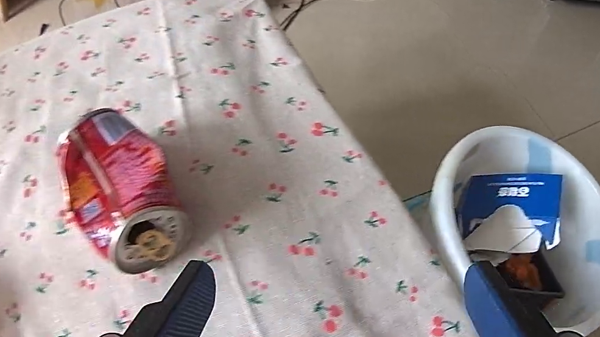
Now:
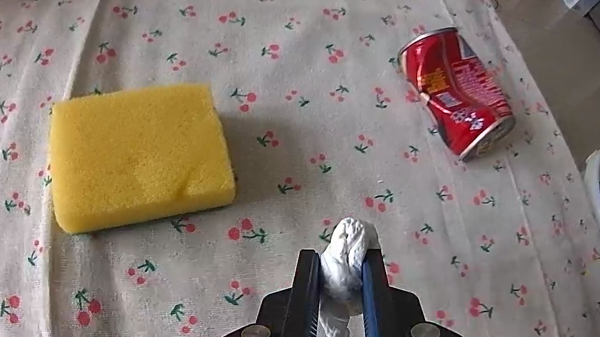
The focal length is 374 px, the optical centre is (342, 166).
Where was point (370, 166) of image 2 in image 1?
[48, 306]
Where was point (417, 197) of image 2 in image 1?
[93, 331]
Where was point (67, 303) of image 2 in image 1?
out of view
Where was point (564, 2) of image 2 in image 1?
out of view
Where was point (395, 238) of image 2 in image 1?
out of view
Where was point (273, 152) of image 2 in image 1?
out of view
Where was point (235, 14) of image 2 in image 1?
out of view
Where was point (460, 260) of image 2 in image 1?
out of view
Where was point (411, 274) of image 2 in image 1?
out of view
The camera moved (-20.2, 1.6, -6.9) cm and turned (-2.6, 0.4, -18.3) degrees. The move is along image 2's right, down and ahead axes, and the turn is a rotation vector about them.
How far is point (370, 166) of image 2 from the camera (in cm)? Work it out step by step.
In image 1: (48, 306)
Lens distortion: too large to triangulate
Depth ~ 22.4 cm
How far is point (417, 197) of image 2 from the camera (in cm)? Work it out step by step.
In image 1: (93, 331)
Lens distortion: too large to triangulate
Depth ~ 22.6 cm
